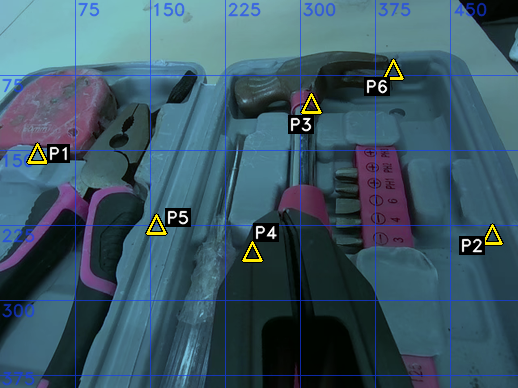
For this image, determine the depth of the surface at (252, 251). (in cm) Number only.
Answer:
7.6
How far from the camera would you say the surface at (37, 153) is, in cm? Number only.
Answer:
15.7
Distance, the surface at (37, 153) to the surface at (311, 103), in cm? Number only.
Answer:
13.8
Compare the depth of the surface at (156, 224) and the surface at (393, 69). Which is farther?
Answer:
surface at (393, 69)
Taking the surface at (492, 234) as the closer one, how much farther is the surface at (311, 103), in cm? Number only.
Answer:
4.3
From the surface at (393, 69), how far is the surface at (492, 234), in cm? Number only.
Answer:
9.5
